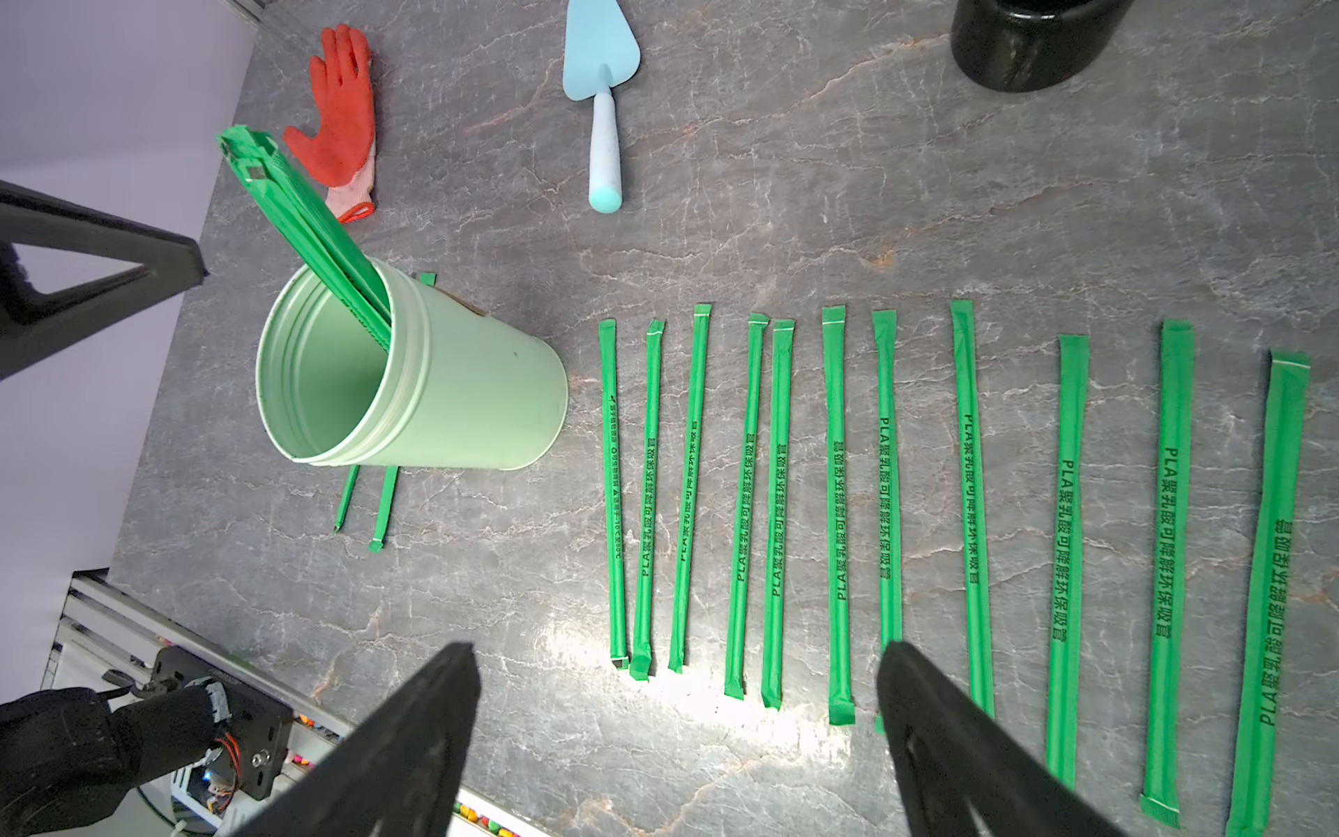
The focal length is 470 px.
- Can I get the width of the mint-green cup (cm)? Answer in JSON.
- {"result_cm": 10.1}
- Depth of the light blue trowel from the viewer (cm)? Answer in JSON.
- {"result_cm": 39.9}
- Camera-to-red glove range (cm)? Answer in JSON.
- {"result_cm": 50.1}
- How far does the mint-green cup lie from the point of view of this shot (cm)? Answer in JSON.
- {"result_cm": 27.8}
- what's the real distance the red glove seen at (337, 155) to the mint-green cup seen at (457, 399)
I need it in cm. Answer in JSON.
- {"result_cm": 40.6}
